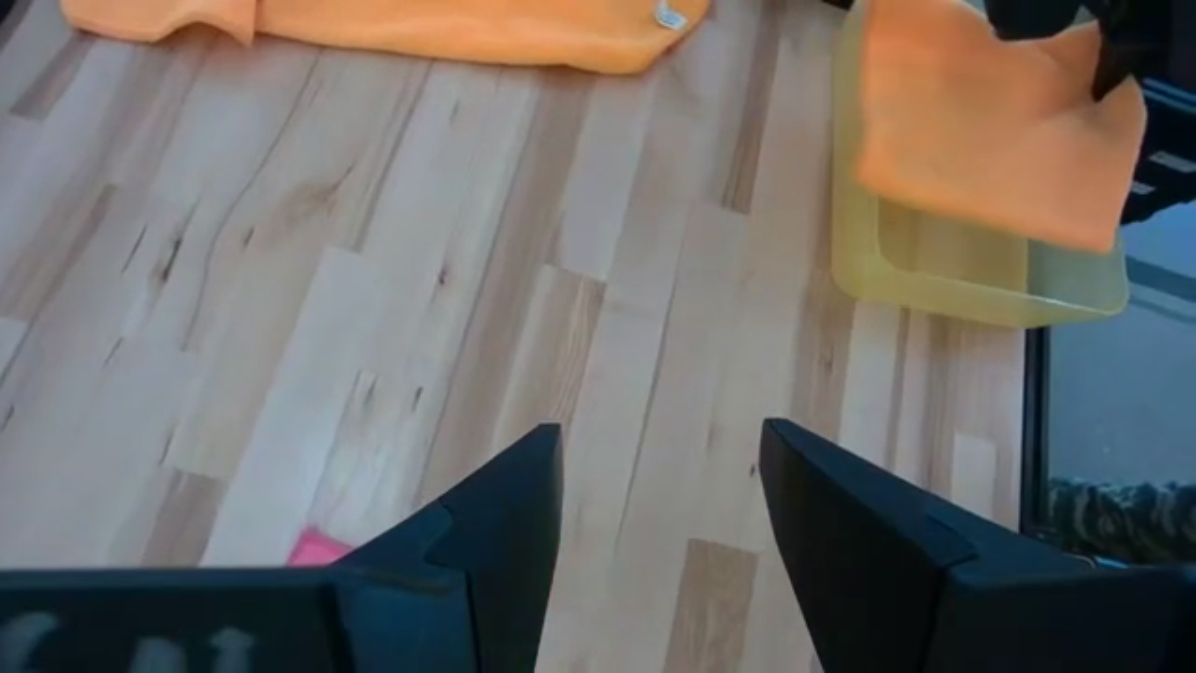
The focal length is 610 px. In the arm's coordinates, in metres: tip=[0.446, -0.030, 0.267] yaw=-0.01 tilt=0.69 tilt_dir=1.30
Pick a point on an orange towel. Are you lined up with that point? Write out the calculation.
Orange towel: pixel (995, 148)
Where the gripper would land if lowered vertically: (532, 513)
Error right in the picture ≈ 0.271 m
Error up in the picture ≈ 0.215 m
Picture right, in the arm's axes = (cos(yaw), sin(yaw)) = (cos(-0.01), sin(-0.01)) = (1.000, -0.010)
Picture up, in the arm's axes = (-sin(yaw), cos(yaw)) = (0.010, 1.000)
Move = error right × picture right + error up × picture up = 0.271 × (1.000, -0.010) + 0.215 × (0.010, 1.000) = (0.273, 0.212) m
Target = tip + move = (0.446, -0.030) + (0.273, 0.212) = (0.719, 0.182) m
Distance to move = √(0.273² + 0.212²) = 0.346 m
Lined up (within 0.02 m)? 0.346 ≥ 0.02, so no
